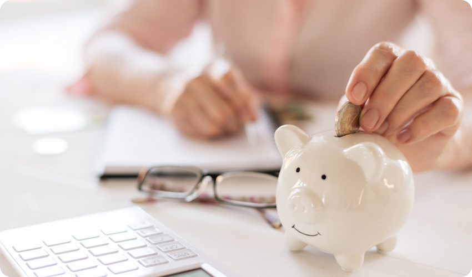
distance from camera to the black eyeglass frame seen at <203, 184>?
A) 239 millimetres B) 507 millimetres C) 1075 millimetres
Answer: B
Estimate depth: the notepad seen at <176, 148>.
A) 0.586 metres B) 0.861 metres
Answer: A
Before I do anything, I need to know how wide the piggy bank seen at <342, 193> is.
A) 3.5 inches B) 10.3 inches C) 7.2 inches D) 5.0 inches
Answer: A
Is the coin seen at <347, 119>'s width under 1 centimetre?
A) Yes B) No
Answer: B
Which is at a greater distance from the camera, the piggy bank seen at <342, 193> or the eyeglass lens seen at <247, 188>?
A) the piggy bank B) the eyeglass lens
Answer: B
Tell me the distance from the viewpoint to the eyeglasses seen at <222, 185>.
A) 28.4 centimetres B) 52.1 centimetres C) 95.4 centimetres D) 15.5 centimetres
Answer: B
